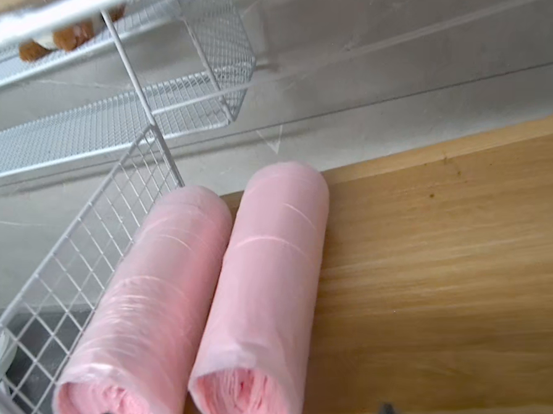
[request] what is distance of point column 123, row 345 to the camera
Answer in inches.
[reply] 6.0
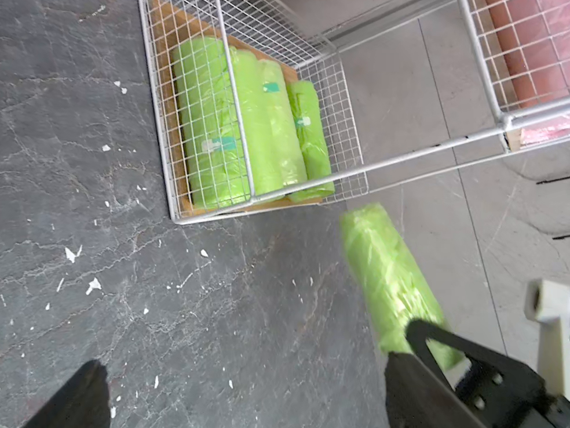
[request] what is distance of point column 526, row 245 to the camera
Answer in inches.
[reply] 24.7
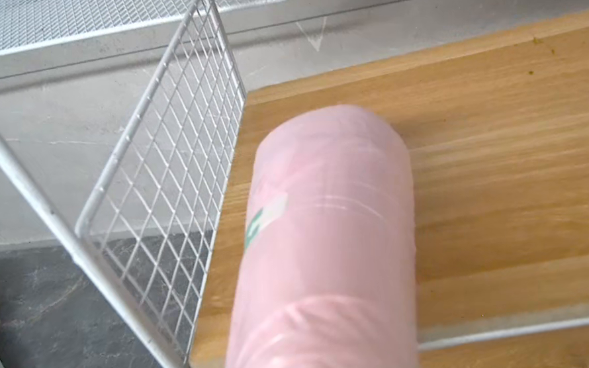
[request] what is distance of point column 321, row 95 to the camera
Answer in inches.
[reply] 10.9
